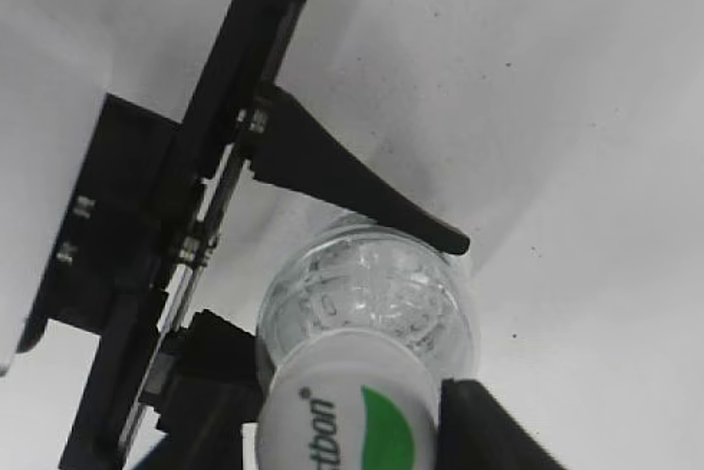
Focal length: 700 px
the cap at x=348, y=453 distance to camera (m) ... 0.113
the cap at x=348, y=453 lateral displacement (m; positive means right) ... +0.001
